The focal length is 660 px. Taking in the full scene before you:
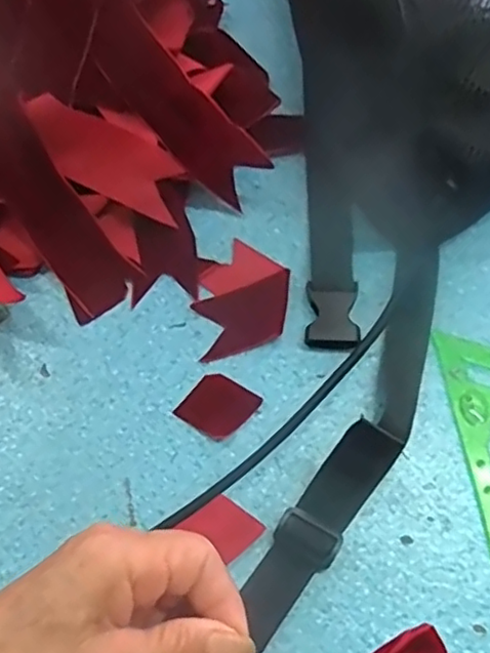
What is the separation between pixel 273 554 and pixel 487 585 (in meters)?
0.10

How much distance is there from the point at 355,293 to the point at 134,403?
138 millimetres

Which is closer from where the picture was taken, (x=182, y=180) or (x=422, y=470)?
(x=422, y=470)

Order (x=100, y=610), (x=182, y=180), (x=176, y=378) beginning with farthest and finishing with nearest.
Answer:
(x=182, y=180) > (x=176, y=378) > (x=100, y=610)

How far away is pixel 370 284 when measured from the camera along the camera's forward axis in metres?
0.39

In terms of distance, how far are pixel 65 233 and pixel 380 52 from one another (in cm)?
20.0

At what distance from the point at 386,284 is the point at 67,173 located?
19.1 cm

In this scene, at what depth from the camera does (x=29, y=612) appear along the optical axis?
0.21 metres

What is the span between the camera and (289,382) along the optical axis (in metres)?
0.36

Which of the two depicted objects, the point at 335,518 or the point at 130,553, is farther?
the point at 335,518

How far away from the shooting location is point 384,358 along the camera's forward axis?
1.206ft

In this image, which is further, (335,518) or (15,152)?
(15,152)

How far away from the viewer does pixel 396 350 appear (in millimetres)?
369

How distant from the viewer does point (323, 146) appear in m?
0.42

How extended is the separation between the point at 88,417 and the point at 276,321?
4.60 inches

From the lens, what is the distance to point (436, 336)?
1.221ft

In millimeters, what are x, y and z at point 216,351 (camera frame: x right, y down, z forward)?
(-16, 14, 368)

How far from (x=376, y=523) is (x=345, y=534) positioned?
1.7cm

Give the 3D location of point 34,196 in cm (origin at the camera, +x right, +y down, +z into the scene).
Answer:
(-11.8, -7.2, 37.4)

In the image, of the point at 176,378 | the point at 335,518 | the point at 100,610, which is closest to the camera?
the point at 100,610

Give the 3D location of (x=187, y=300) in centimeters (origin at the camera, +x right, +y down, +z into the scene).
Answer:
(-3.4, -1.4, 38.2)

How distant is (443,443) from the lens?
34.5 centimetres

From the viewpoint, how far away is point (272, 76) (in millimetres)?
456
